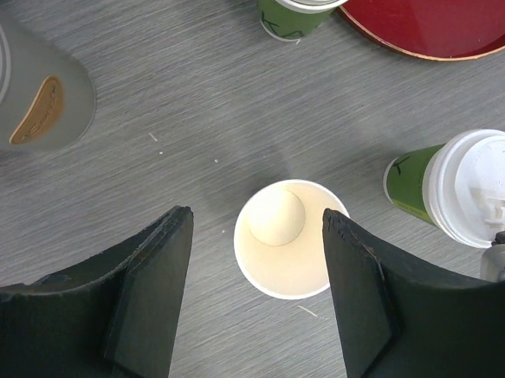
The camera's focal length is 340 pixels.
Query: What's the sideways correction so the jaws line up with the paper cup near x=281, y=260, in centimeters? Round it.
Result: Right 2 centimeters
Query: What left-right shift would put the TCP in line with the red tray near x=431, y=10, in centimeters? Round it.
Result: Right 19 centimeters
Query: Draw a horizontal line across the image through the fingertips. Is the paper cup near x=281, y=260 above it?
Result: No
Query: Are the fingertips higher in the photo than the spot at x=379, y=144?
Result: No
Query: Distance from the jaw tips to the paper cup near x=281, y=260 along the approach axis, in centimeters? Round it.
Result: 5 centimeters
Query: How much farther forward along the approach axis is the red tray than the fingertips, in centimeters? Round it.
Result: 28 centimeters
